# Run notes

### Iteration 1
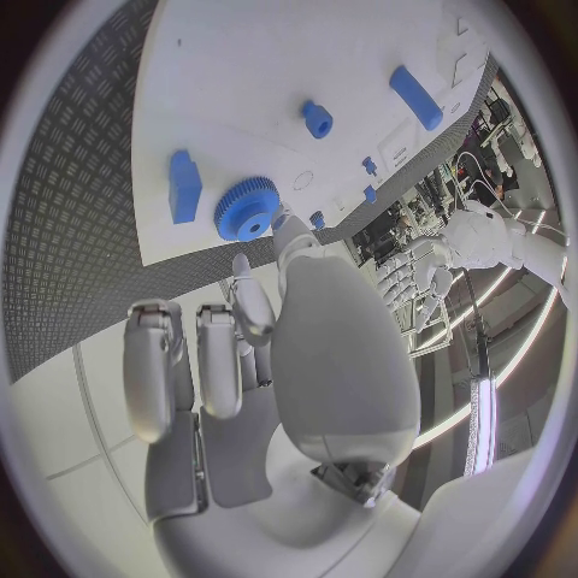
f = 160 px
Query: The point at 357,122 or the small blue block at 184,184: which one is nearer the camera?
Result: The small blue block at 184,184.
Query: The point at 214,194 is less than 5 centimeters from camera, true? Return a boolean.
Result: False
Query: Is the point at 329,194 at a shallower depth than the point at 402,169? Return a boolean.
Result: True
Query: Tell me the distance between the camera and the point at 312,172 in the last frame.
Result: 15 centimeters.
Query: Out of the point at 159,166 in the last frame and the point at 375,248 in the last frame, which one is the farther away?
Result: The point at 375,248 in the last frame.

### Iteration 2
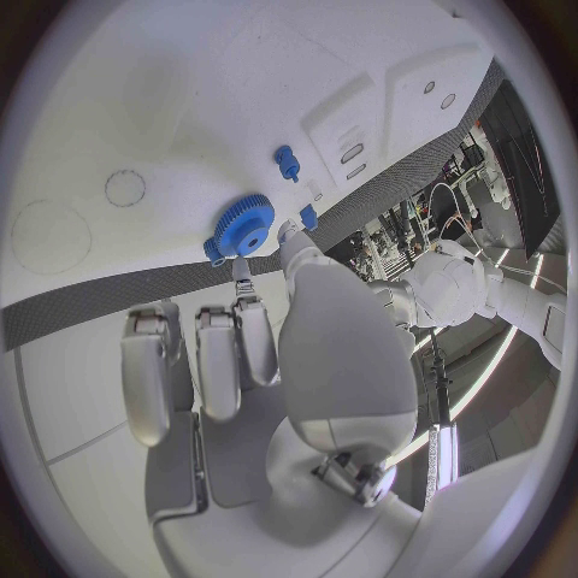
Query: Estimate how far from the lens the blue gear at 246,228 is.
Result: 13 centimeters.
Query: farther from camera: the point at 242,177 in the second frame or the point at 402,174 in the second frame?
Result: The point at 402,174 in the second frame.
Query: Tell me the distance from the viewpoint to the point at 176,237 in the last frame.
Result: 12 centimeters.

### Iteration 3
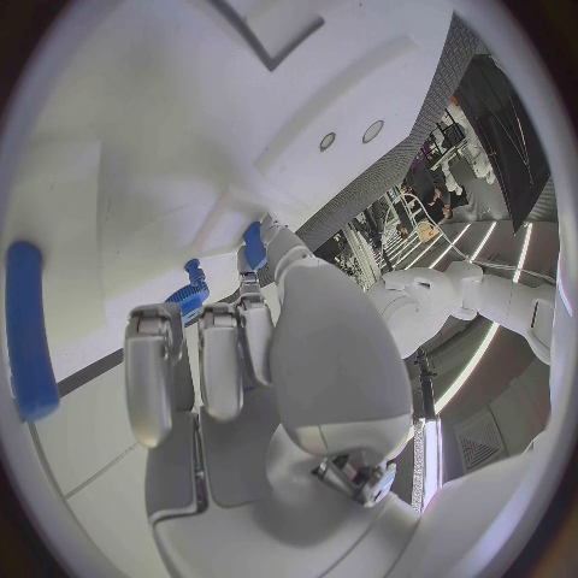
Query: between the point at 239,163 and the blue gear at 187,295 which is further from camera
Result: The blue gear at 187,295.
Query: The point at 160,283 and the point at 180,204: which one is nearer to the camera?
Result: The point at 180,204.
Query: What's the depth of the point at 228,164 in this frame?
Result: 7 centimeters.
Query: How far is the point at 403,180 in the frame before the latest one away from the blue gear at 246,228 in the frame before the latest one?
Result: 35 centimeters.
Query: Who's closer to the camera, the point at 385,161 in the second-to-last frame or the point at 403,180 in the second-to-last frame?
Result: The point at 385,161 in the second-to-last frame.
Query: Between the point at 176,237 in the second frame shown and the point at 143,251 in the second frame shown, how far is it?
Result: 3 centimeters.
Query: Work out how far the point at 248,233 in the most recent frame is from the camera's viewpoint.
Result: 13 centimeters.
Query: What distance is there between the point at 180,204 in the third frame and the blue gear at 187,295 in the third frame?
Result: 10 centimeters.
